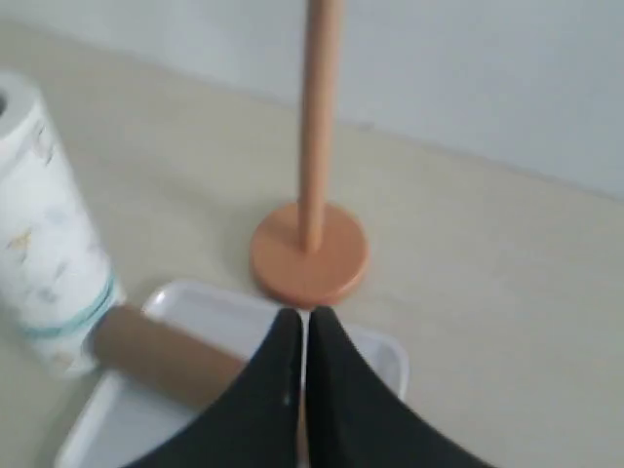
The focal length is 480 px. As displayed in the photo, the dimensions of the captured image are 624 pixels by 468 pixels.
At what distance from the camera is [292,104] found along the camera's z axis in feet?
2.298

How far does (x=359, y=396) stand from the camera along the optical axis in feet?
0.255

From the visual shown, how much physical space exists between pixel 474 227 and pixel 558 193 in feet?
0.413

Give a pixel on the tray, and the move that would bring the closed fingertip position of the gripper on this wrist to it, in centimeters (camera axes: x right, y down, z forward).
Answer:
(128, 429), offset (-15.3, 15.0, 28.8)

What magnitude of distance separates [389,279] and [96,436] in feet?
1.000

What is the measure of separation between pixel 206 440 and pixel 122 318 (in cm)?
38.8

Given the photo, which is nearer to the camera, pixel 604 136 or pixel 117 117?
pixel 604 136

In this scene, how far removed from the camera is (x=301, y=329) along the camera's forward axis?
107 millimetres

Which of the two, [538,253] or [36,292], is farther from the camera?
[538,253]

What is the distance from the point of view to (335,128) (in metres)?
0.677

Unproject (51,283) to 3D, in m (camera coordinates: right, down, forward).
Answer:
(-0.186, 0.050, 0.347)

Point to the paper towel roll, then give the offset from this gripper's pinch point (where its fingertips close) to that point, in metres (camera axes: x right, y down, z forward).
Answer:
(44, 235), offset (-0.175, -0.018, 0.199)

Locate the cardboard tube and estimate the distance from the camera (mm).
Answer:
(167, 356), 401 mm

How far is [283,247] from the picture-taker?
19.93 inches

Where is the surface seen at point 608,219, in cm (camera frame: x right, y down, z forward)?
(34.7, 0.7, 56.5)

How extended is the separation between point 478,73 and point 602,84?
12.3cm

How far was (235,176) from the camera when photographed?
2.000 feet

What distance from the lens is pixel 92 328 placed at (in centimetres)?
40.5

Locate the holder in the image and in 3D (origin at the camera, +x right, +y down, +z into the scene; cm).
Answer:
(310, 253), at (0.0, 4.2, 50.0)

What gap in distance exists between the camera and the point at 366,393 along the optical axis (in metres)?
0.079
